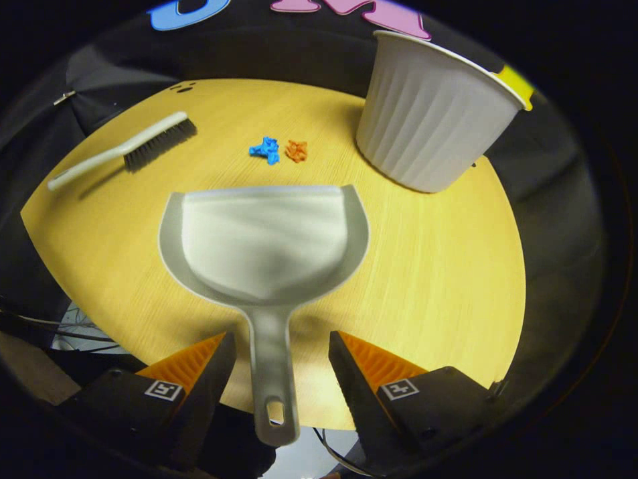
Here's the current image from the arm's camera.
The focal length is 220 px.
From where the picture was taken, the spot at pixel x=187, y=341 is about 0.150 m away.
Comparing the spot at pixel x=412, y=264 and the spot at pixel x=298, y=158, the more distant object is the spot at pixel x=298, y=158.
The segment joining the spot at pixel x=158, y=139 and the spot at pixel x=196, y=143 has a length of 0.068 m.
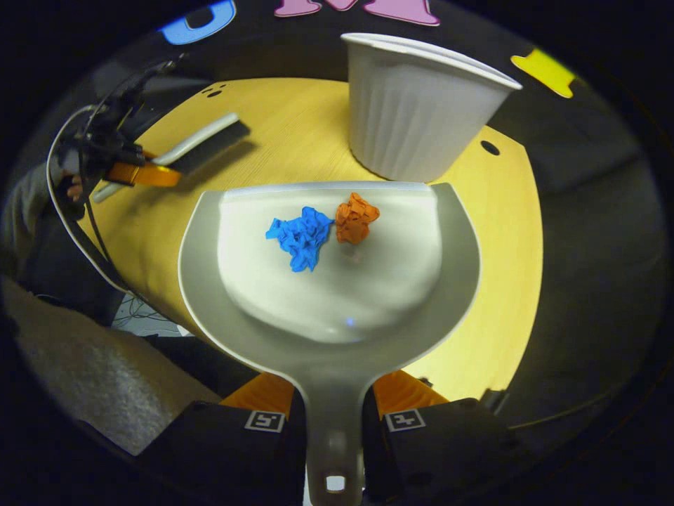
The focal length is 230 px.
From where the picture was taken, the spot at pixel x=238, y=340 is about 0.122 m away.
Comparing the spot at pixel x=227, y=414 and the spot at pixel x=437, y=326, the more distant object is the spot at pixel x=437, y=326.
The segment joining the spot at pixel x=437, y=326 and the spot at pixel x=238, y=340 has a length of 0.125 m.
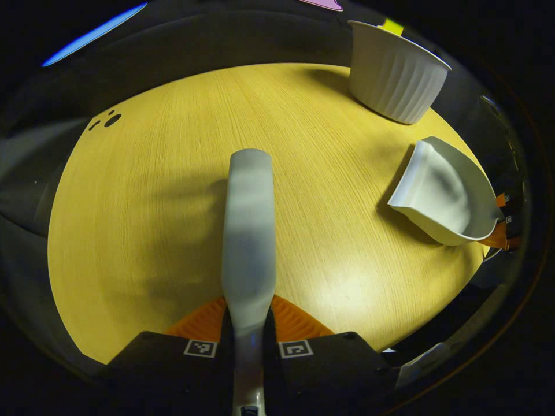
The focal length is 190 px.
From where the picture was taken, the spot at pixel x=133, y=110 is about 0.270 m away.
Comparing the spot at pixel x=203, y=261 and the spot at pixel x=285, y=122, the more distant object is the spot at pixel x=285, y=122.
The segment joining the spot at pixel x=227, y=166 and the spot at pixel x=225, y=158 has a length of 0.015 m.
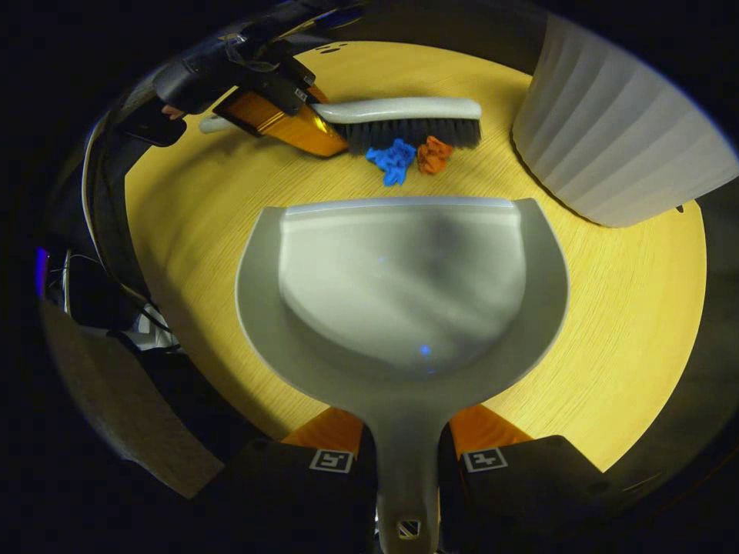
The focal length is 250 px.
From where the picture was taken, the spot at pixel x=506, y=451 is about 0.056 m away.
The segment joining the spot at pixel x=583, y=355 and the spot at pixel x=463, y=311 has a length of 0.128 m.
